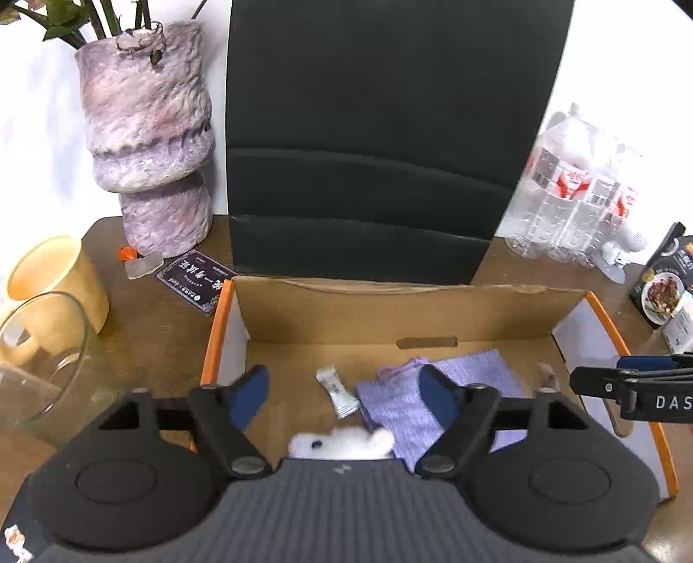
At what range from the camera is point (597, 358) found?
23.5cm

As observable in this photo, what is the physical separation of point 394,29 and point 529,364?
309 millimetres

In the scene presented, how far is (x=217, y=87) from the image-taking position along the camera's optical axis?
260mm

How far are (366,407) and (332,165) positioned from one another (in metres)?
0.185

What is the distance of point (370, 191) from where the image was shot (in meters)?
0.263

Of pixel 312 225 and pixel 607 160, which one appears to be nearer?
pixel 312 225

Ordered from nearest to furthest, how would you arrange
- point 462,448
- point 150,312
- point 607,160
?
point 462,448 < point 150,312 < point 607,160

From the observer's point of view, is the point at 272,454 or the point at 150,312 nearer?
the point at 272,454

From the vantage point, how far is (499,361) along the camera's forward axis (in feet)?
0.861

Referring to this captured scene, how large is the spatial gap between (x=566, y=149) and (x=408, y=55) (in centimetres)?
25.3

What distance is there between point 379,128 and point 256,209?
0.409 feet

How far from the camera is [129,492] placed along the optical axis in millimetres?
42

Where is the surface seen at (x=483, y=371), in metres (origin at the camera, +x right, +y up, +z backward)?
(0.116, -0.067, -0.249)

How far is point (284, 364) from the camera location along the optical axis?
0.246 m

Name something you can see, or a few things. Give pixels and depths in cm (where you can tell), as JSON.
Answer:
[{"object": "card", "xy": [195, 277], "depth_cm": 29.9}, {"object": "purple vase", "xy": [152, 139], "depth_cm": 21.0}, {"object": "yellow cup", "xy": [56, 277]}, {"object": "black file holder", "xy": [373, 143], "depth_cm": 23.2}, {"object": "purple cloth", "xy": [468, 381]}, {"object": "white plush toy", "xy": [342, 442], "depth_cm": 16.9}]

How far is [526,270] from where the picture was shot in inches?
15.14

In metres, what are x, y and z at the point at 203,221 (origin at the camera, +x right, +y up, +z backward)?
(-0.155, 0.077, -0.326)

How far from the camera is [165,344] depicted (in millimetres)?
244
